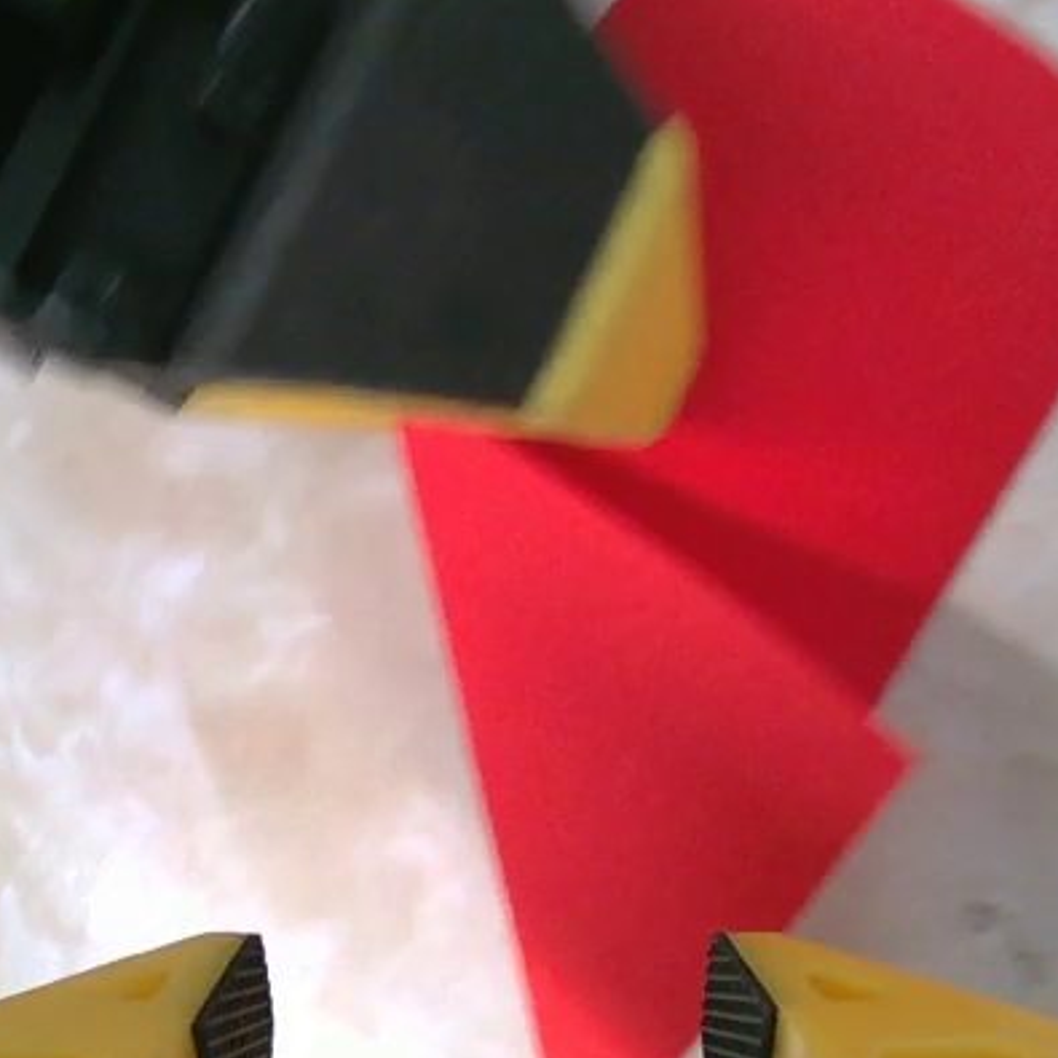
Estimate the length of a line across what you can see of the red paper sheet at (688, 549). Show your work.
Actual size ≈ 8.5 cm
Endpoints: (468, 442), (901, 653)
Size in pixels = √((901 - 468)² + (653 - 442)²) = 482 px
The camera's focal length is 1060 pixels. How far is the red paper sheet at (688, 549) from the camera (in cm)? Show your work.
Distance from the camera = focal length × actual size / size in pixels = 1060 × 8.5 / 482 = 18.7 cm
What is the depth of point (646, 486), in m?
0.190
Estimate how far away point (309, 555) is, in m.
0.208
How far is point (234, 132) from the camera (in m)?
0.102
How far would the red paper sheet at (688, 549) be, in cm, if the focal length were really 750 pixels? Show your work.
Distance from the camera = focal length × actual size / size in pixels = 750 × 8.5 / 482 = 13.2 cm
